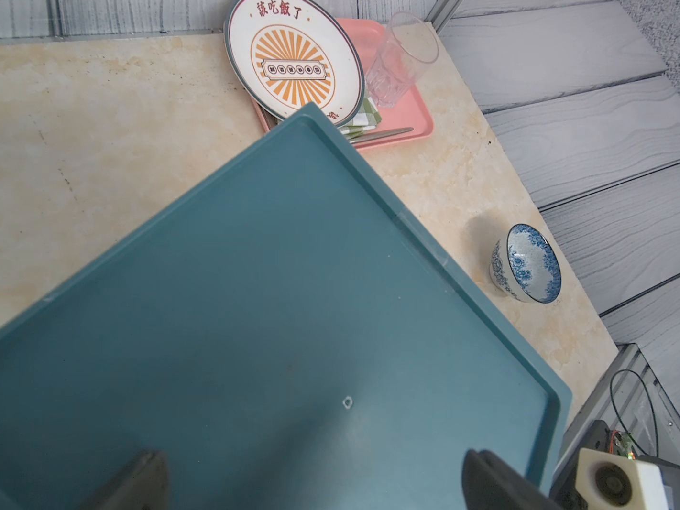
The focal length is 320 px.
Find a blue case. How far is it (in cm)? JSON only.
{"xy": [282, 298], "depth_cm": 13.7}
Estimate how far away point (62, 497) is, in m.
0.103
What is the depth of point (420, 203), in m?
0.491
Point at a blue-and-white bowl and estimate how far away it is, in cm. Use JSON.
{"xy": [531, 276], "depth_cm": 50.9}
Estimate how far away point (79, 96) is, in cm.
33.8
